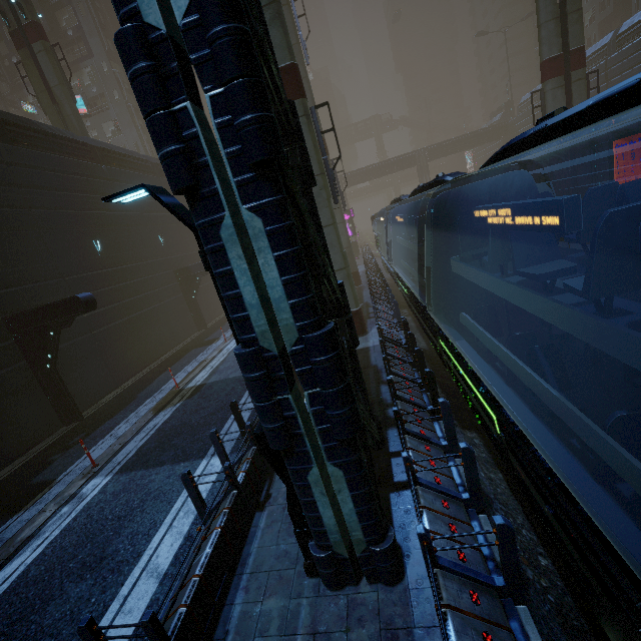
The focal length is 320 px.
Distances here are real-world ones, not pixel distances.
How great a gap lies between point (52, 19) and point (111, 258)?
135 ft

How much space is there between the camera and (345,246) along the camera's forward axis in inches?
898

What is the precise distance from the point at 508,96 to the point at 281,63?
86.4 meters

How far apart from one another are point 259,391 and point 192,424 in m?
8.06

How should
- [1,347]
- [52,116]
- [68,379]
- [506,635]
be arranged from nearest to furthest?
[506,635]
[1,347]
[68,379]
[52,116]

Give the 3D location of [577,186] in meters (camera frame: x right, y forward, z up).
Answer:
(16.13, 20.12, 8.40)

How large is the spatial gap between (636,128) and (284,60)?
1362 inches

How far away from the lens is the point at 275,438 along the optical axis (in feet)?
12.3

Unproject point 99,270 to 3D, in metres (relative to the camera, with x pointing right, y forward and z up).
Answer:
(-11.91, 17.28, 2.67)

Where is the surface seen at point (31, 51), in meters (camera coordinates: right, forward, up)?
(-18.96, 21.03, 17.65)

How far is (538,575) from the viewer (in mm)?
4500

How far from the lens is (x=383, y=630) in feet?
12.7

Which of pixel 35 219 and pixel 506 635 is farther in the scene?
pixel 35 219

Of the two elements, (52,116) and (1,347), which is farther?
(52,116)

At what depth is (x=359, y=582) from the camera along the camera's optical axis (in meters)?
4.46

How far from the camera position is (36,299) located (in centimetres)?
1362

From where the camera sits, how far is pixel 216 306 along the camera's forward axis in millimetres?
29266

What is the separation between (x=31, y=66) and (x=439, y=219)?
30.1 metres

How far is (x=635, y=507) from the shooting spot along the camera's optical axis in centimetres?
310

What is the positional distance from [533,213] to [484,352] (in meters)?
4.61

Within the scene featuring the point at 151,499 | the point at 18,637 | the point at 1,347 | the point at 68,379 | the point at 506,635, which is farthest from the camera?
the point at 68,379

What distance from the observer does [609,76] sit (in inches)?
1162

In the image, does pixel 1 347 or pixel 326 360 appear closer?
pixel 326 360
